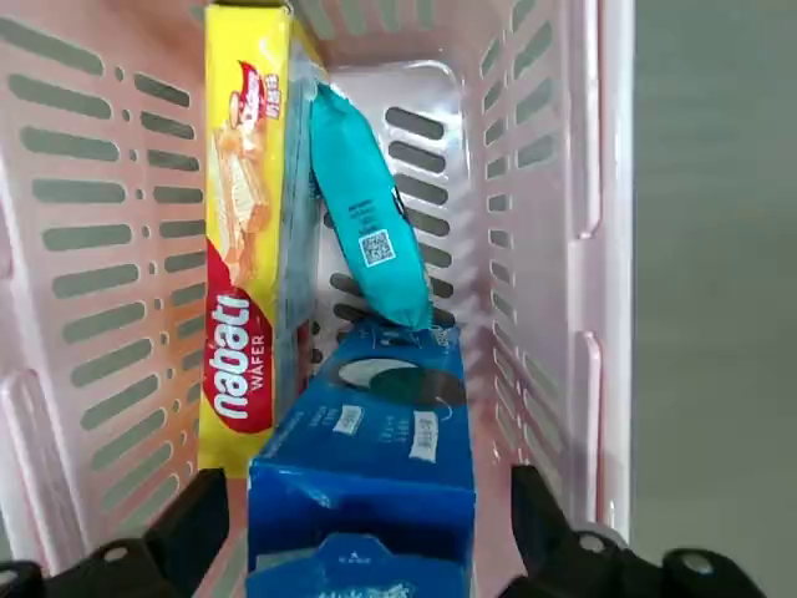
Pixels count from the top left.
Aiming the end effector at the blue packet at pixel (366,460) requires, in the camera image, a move up.
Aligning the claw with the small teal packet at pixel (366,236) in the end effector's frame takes 0.8 centimeters to the left and 7.6 centimeters up.
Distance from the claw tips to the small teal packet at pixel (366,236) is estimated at 11.9 centimeters.
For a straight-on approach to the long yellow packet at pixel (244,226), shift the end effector 5.3 centimeters to the left and 8.0 centimeters up.
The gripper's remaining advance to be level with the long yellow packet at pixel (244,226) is 4.3 centimeters.
